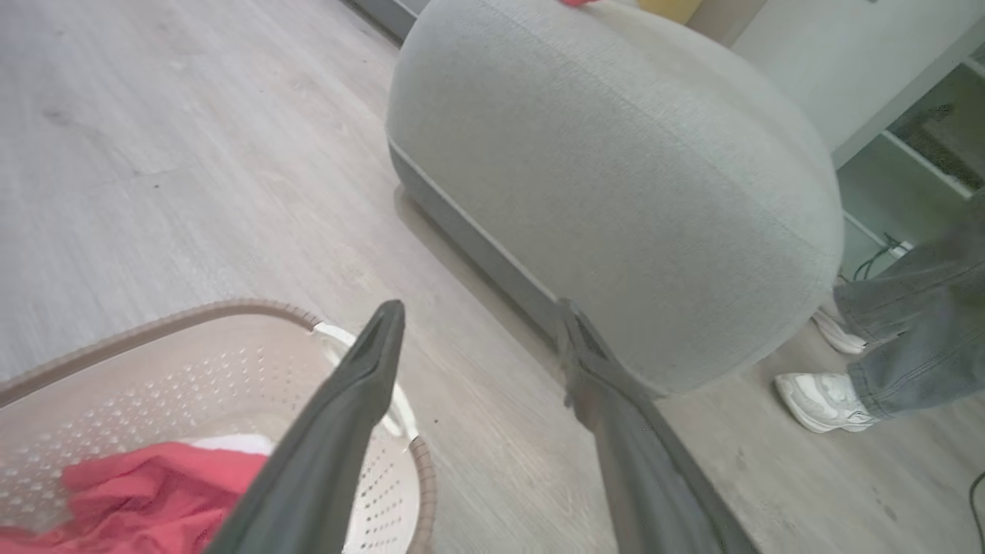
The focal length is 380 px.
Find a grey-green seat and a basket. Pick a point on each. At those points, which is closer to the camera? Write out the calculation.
Grey-green seat: pixel (616, 177), depth ≈ 37.8 cm
Basket: pixel (154, 362), depth ≈ 25.8 cm
Depths: 25.8 < 37.8
Closer: basket
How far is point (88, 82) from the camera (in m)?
0.547
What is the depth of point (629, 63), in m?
0.379
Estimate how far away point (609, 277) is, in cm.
41.8
